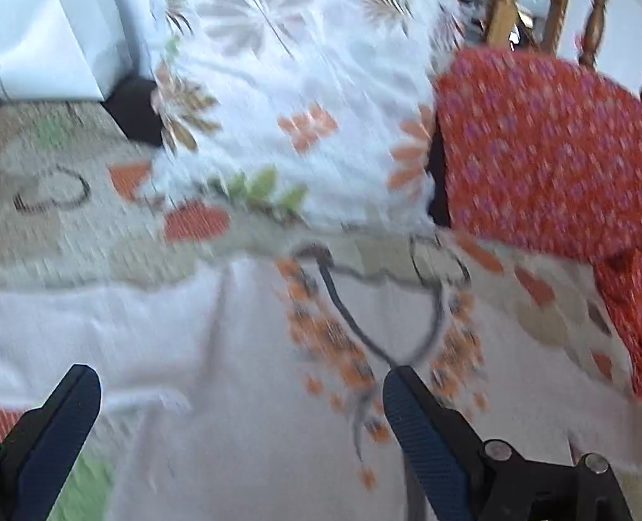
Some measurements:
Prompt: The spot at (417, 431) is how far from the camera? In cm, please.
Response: 9.1 cm

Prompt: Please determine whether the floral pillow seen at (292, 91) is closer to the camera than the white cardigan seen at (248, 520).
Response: no

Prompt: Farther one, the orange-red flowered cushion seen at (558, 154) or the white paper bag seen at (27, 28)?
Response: the orange-red flowered cushion

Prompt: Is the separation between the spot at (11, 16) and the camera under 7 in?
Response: no

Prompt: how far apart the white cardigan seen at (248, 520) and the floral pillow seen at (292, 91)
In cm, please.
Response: 49.3 cm

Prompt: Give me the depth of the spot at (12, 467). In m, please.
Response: 0.050 m

